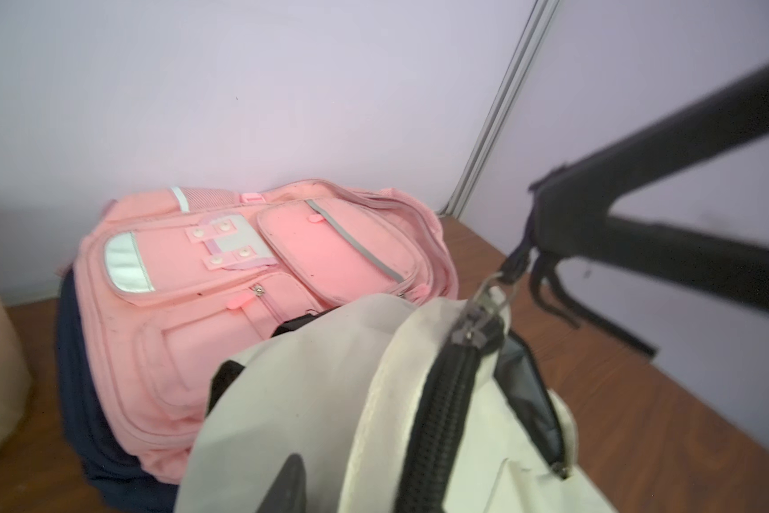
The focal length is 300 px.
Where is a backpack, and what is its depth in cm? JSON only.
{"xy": [198, 266], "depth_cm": 31.3}
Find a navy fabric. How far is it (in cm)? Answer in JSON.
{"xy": [132, 491], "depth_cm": 22.7}
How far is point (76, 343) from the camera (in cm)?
28.1
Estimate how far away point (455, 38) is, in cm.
49.1
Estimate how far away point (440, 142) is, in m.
0.605
